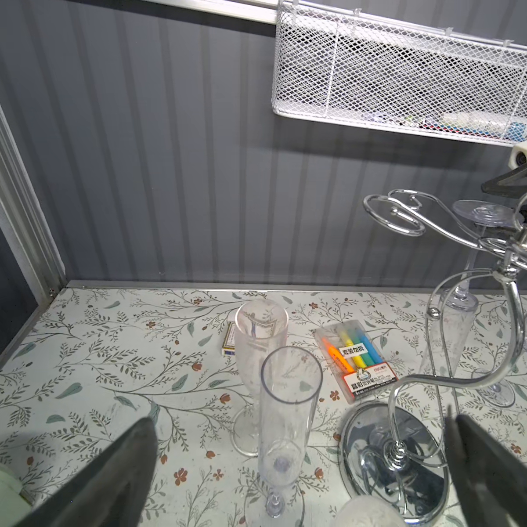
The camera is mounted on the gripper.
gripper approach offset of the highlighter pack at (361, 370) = 30.9 cm
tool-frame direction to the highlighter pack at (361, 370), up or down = down
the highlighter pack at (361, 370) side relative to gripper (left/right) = right
